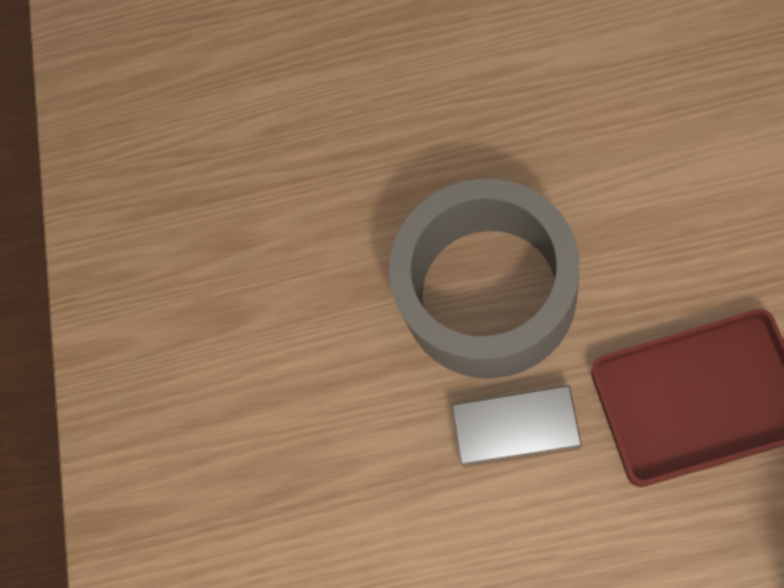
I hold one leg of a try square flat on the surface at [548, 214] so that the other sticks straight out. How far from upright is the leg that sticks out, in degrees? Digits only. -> 0
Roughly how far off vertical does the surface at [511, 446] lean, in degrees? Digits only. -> 90
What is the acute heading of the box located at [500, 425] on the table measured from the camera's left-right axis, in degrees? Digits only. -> 8
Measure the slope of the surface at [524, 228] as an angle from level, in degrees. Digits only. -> 90
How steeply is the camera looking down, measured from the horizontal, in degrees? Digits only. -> 70
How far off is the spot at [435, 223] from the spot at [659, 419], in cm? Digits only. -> 16
